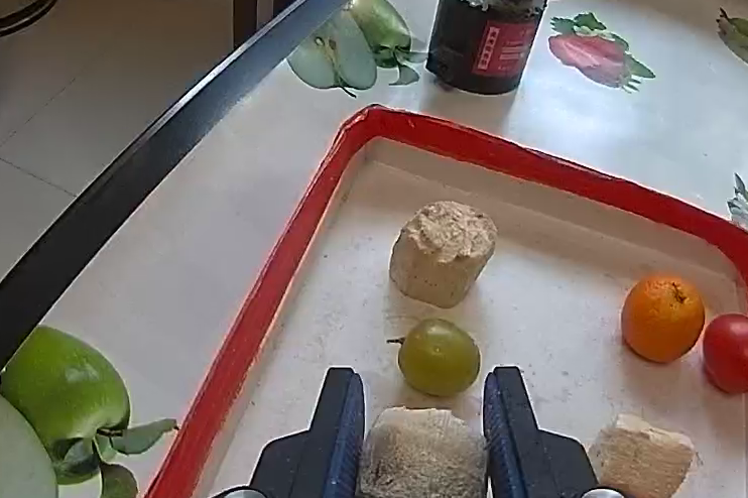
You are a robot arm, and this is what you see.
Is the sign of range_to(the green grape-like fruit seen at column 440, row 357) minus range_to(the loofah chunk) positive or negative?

positive

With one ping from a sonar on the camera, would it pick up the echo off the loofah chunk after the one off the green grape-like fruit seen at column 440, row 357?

no

